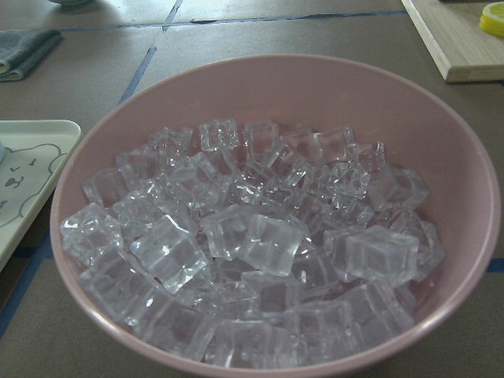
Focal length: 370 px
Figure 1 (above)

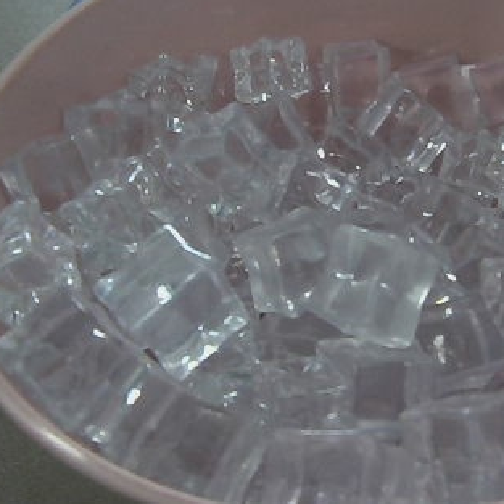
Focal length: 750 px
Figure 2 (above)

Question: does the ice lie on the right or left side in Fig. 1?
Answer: left

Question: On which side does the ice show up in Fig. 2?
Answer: right

